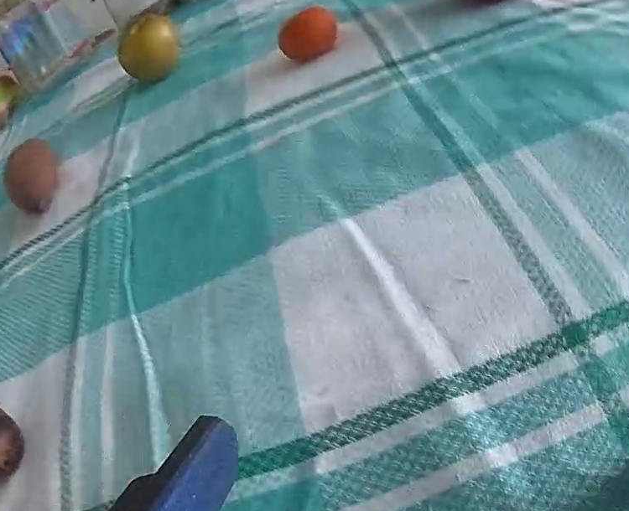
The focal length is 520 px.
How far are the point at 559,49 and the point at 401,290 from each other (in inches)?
5.86

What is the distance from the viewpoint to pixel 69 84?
18.52 inches

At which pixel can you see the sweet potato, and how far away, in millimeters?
[33, 174], 281 millimeters

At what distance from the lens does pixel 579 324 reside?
12.5 centimetres

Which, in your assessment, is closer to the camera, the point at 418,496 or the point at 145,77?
the point at 418,496

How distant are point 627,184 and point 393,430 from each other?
11.1cm

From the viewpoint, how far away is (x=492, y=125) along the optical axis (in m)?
0.191

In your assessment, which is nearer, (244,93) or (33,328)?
(33,328)

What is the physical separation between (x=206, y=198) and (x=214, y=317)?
0.070 meters

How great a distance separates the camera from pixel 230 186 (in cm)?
22.8

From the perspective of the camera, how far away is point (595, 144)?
16.4 cm

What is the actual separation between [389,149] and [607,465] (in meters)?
0.144

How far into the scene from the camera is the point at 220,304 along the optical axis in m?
0.183

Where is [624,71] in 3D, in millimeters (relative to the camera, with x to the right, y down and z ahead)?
(130, -84, 185)

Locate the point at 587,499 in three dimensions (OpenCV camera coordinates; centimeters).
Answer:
(6.0, 5.7, 9.7)

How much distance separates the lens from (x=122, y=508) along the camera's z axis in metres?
0.083

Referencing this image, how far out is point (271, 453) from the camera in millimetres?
137

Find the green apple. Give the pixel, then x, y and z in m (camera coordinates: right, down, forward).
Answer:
[148, 48], at (-0.123, -0.143, 0.331)

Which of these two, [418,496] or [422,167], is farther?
[422,167]
